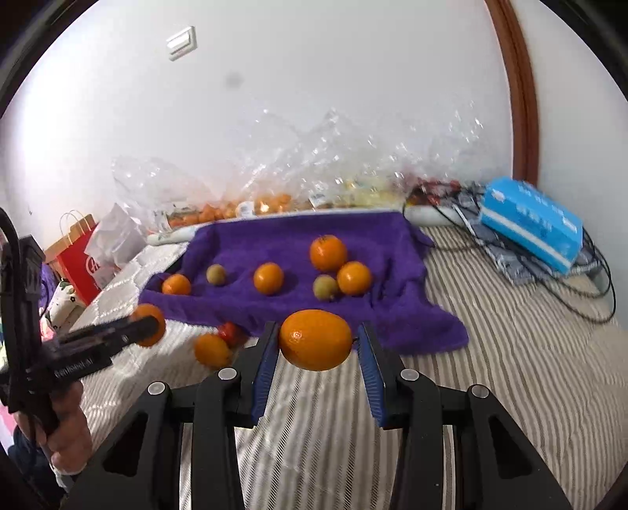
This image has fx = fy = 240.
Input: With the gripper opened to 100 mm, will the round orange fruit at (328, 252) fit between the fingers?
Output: yep
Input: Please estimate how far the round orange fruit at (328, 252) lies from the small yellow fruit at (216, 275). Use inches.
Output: about 5.8 in
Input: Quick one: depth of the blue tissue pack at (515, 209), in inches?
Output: about 8.8 in
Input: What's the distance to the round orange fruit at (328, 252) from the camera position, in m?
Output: about 0.275 m
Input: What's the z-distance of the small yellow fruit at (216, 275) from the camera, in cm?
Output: about 29.6 cm
